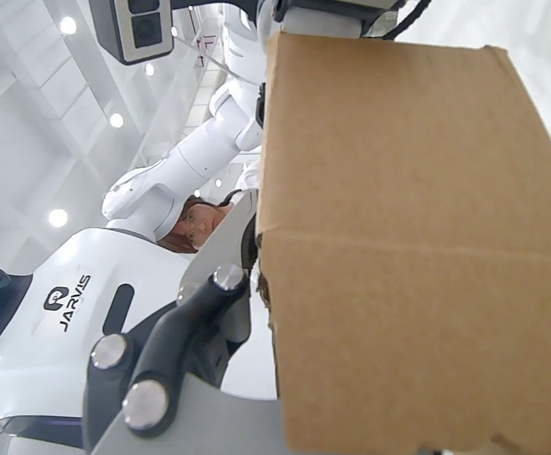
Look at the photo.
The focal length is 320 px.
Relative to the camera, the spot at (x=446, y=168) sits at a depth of 6.8 centimetres.
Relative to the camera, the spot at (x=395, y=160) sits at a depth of 6.9 centimetres.
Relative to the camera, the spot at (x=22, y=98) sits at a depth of 371.3 centimetres.
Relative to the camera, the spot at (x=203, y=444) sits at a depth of 5.7 centimetres.
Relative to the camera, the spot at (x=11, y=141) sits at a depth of 371.6 centimetres.
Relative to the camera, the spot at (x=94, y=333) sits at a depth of 39.3 centimetres.
